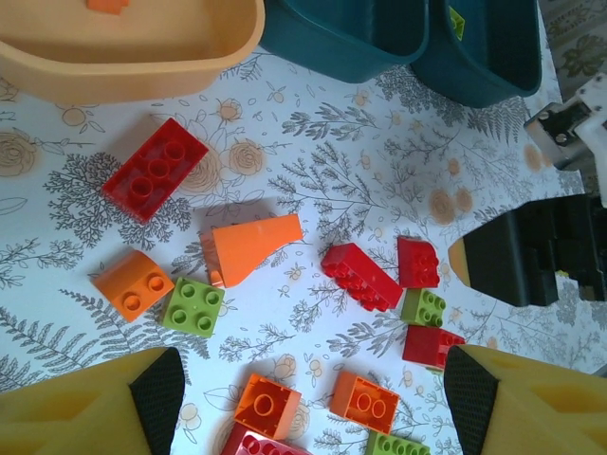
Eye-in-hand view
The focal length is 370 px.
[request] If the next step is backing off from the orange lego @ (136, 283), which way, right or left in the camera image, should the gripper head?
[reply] right
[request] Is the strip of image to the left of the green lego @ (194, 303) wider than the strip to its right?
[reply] no
